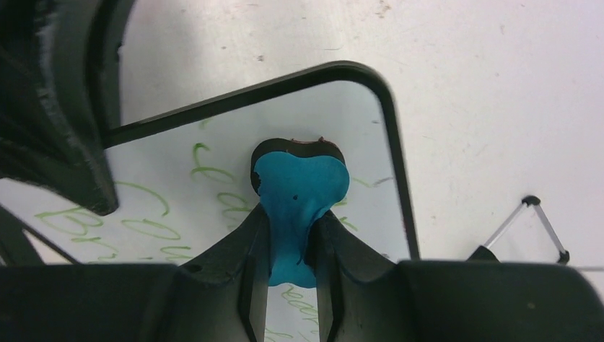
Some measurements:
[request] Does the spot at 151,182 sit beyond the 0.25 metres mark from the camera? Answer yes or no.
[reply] No
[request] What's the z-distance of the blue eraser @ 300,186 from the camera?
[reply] 0.120 metres
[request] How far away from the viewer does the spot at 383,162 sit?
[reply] 0.133 metres
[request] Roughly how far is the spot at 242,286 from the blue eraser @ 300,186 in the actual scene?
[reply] 0.054 metres
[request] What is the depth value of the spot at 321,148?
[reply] 0.122 metres
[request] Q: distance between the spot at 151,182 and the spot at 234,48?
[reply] 0.157 metres
